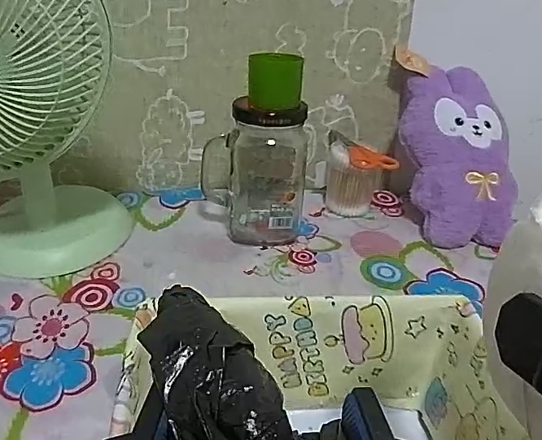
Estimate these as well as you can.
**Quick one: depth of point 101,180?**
roughly 24.0 in

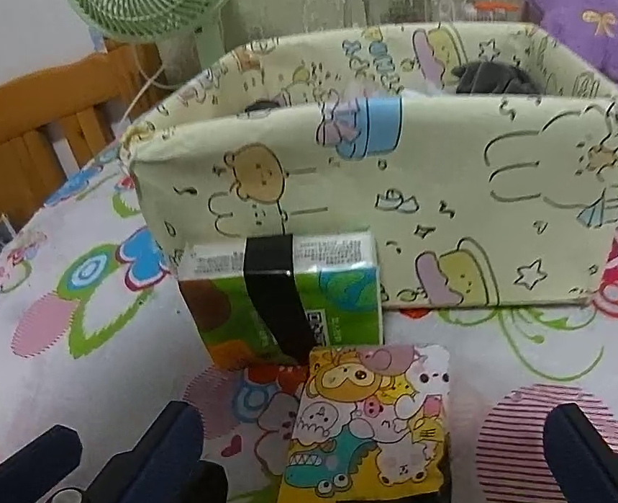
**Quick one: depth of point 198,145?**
roughly 6.0 in

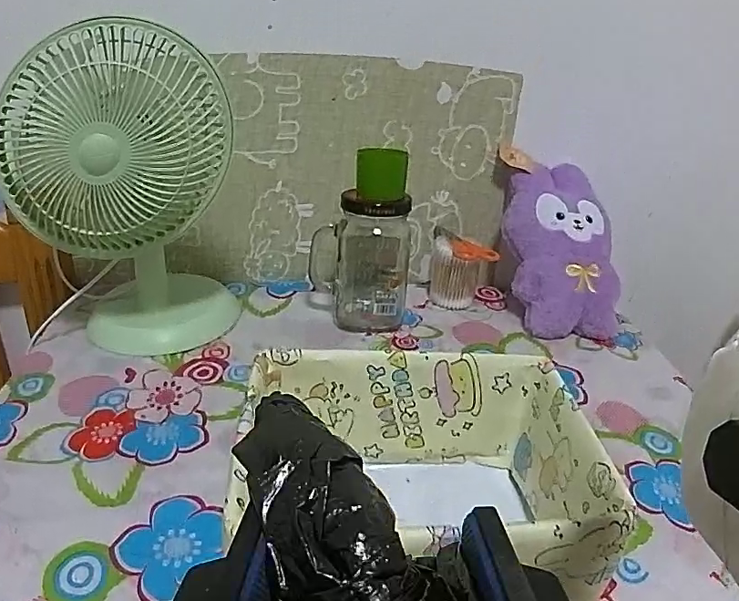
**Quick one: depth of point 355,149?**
roughly 26.1 in

